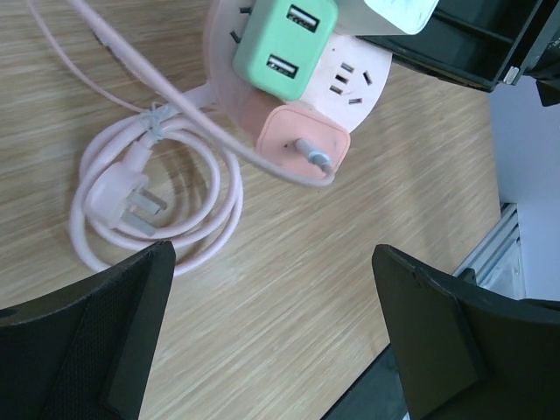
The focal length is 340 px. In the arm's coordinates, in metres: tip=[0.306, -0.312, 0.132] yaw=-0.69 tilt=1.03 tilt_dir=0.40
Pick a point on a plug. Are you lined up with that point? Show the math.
Plug: pixel (283, 43)
Spot straight below the gripper: (176, 236)
Gap right in the image ≈ -0.011 m (as if seen from straight overhead; perspective puts the point's pixel right of the landing spot)
Gap up in the image ≈ 0.081 m
Image right, in the arm's axes = (cos(yaw), sin(yaw)) = (cos(-0.69), sin(-0.69)) = (0.771, -0.637)
Image up, in the arm's axes = (-sin(yaw), cos(yaw)) = (0.637, 0.771)
Move = gap right · image right + gap up · image up = -0.011 · (0.771, -0.637) + 0.081 · (0.637, 0.771) = (0.043, 0.069) m
New position = tip + move = (0.306, -0.312) + (0.043, 0.069) = (0.349, -0.243) m
Length of the move = √(0.043² + 0.069²) = 0.081 m
Lined up (within 0.02 m)? 0.081 ≥ 0.02, so no
